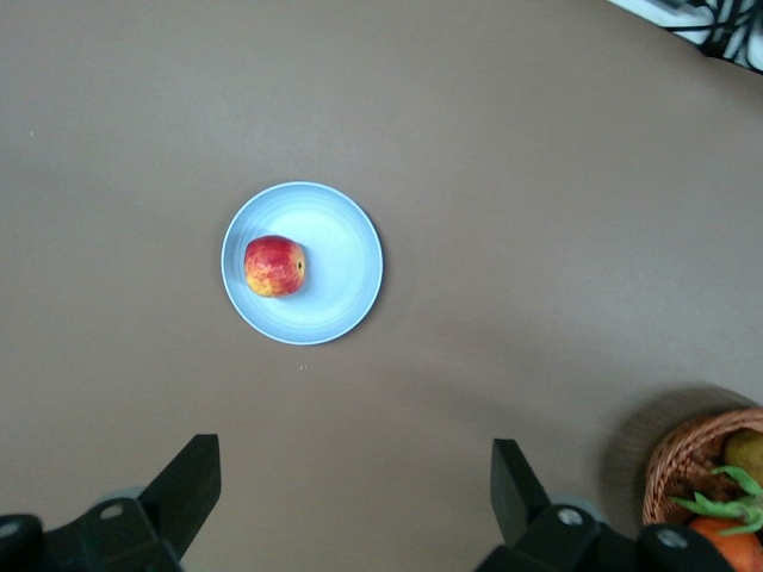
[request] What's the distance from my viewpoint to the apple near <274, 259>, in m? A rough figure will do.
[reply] 0.52 m
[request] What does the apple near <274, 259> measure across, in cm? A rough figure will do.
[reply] 7 cm
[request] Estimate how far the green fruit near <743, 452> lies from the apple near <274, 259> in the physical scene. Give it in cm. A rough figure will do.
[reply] 60 cm
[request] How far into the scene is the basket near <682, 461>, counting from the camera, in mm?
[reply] 579 mm
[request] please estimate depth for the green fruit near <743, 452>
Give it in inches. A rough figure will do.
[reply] 22 in
